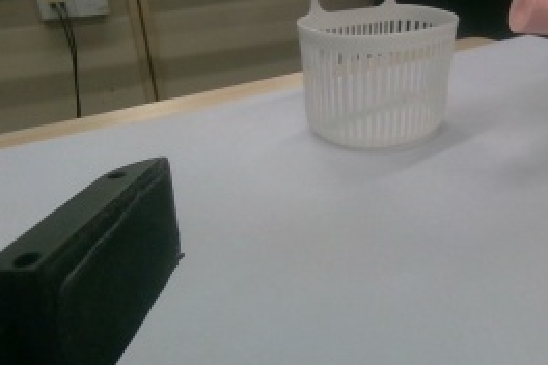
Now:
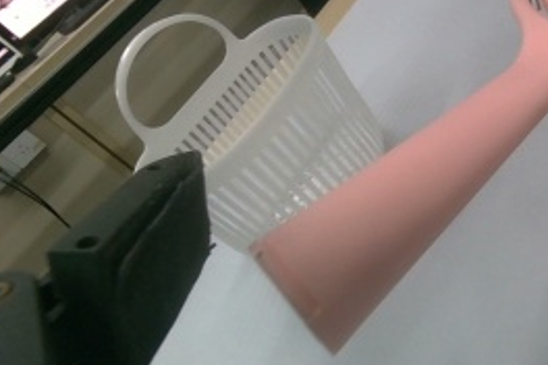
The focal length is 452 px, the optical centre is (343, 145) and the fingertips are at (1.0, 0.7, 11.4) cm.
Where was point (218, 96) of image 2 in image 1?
[362, 23]
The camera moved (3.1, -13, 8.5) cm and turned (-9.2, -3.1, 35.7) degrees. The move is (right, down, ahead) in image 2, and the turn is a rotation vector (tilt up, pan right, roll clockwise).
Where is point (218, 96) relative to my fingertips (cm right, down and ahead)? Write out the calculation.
Match in image 1: (362, 23)
Lens distortion: small
Corrected for the turn = (362, 23) rotated by (9.2, 3.1, -35.7) degrees = (285, -49)
Parallax in y = -49 - 96 = -145 px
Pixels from centre = -49 - 145 = -194 px
Depth = (focal length * move down - pixels from centre * move ahead) / parallax = (452 * (-13) - (-194) * 8.5) / (-145) = (-5876 - (-1649)) / (-145) = -4227 / (-145) = 29.2 cm
Right of the camera = (x - centre x) * depth / focal length = (218 - 343) * 29.2 / 452 = -8.1 cm
Down from the camera = (y - centre y) * depth / focal length = (96 - 145) * 29.2 / 452 = -3.2 cm
Offset = (right, down, depth) - fingertips = (-8.1, -3.2, 29.2) - (1.0, 0.7, 11.4) = (-9.1, -3.9, 17.8) cm
Would closing now pinch that exact spot? no
